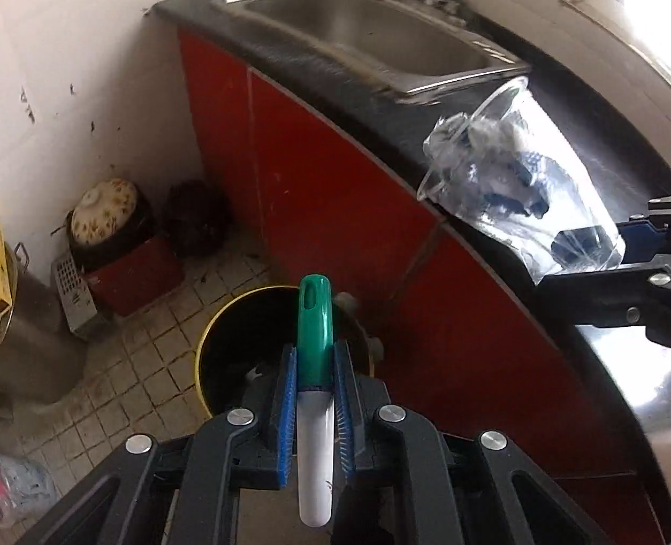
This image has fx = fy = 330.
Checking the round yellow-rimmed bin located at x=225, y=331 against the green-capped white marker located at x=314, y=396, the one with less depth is the green-capped white marker.
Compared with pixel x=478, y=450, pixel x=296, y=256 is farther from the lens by 26.2 inches.
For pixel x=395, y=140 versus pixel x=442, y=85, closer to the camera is pixel x=395, y=140.
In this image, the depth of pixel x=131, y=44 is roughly 20.9 inches.
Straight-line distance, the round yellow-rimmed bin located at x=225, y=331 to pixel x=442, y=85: 17.5 inches.
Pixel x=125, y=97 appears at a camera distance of 24.8 inches.
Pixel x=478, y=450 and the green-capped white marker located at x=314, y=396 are 2.5 inches apart.
